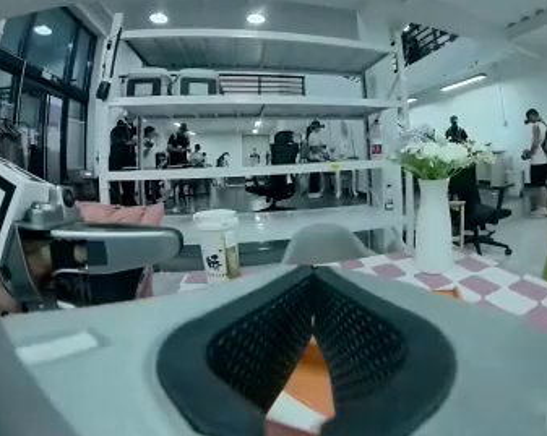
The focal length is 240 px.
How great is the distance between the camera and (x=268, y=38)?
48.94 inches

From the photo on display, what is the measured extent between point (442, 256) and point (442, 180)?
19.2cm

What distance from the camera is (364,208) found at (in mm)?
2039

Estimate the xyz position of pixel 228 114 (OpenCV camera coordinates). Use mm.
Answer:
(-379, -795, 1811)

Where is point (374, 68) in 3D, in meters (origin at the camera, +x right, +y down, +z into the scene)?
(0.884, -1.308, 1.772)

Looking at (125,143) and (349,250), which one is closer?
(349,250)

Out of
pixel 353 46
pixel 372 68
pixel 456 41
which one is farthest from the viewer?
pixel 456 41

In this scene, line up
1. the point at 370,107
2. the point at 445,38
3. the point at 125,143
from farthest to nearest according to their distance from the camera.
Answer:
the point at 445,38 → the point at 125,143 → the point at 370,107

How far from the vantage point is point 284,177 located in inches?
118.01

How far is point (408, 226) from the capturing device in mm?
1623

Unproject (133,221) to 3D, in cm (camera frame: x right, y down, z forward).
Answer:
(-74.6, 4.5, 129.1)

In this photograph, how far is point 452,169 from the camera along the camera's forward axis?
45.5 centimetres

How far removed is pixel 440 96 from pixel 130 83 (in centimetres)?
577.8

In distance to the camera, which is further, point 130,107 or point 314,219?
point 314,219

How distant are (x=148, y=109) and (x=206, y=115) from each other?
0.48 metres

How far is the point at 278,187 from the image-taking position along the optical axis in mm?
2983

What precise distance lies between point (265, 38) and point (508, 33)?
3700 millimetres

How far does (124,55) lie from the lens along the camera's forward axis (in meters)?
5.84

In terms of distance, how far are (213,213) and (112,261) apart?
354 millimetres

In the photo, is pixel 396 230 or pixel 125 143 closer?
pixel 396 230

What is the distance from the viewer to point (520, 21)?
61.24 inches

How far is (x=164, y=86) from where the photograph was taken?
137.6 centimetres

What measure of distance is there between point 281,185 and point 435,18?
9.187ft
